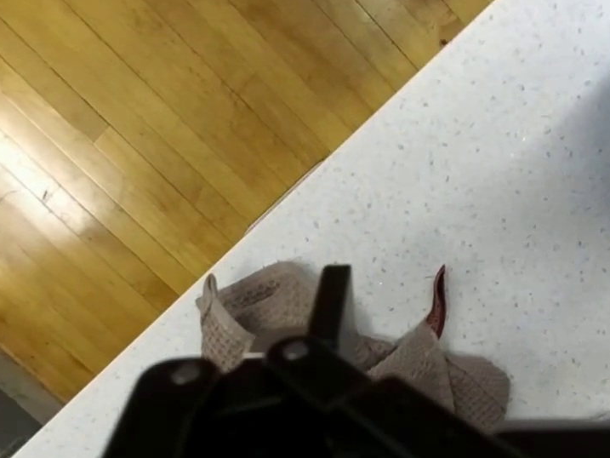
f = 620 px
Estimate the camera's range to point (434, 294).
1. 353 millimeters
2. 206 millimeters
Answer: 1.
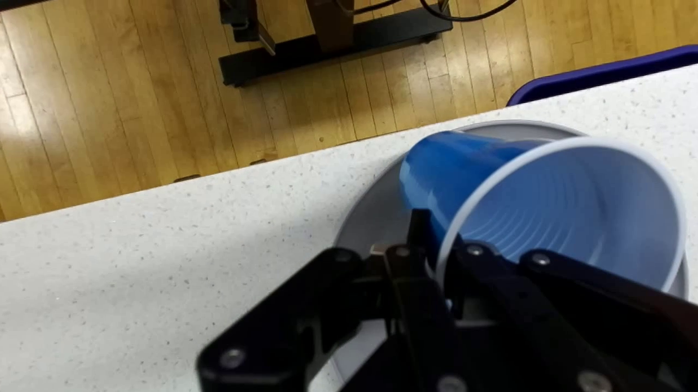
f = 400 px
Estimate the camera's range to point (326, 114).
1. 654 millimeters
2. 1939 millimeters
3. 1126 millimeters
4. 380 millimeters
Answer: 3.
